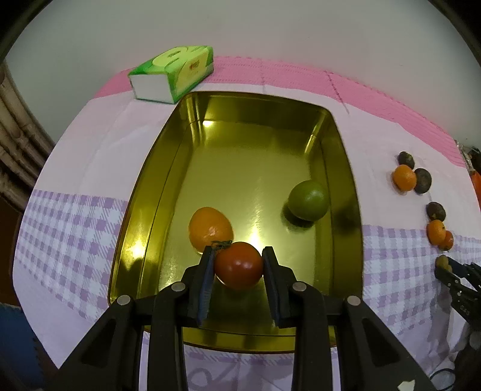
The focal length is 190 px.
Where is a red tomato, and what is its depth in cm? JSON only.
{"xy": [238, 265], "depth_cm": 10.8}
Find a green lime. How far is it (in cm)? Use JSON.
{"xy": [307, 200], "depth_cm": 14.8}
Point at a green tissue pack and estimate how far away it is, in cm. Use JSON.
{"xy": [173, 77], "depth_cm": 21.3}
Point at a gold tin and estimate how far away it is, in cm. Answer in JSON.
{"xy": [144, 192], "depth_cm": 14.1}
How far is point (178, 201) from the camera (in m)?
0.177
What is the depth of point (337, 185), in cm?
16.6
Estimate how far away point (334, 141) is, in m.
0.171
